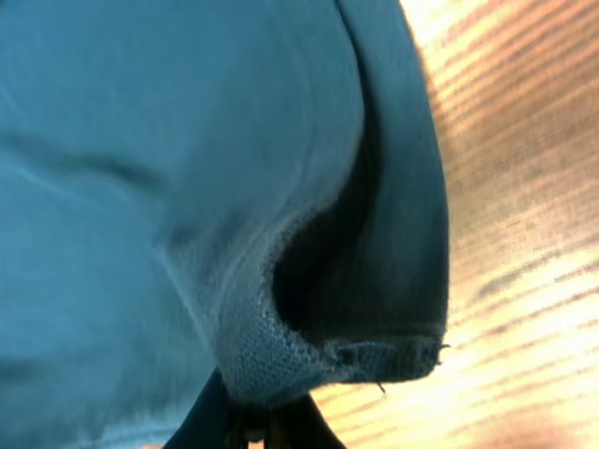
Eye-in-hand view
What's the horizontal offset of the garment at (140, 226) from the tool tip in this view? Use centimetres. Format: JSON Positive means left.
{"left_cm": 6.2}

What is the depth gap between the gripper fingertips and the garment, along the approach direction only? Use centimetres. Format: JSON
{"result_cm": 12.5}

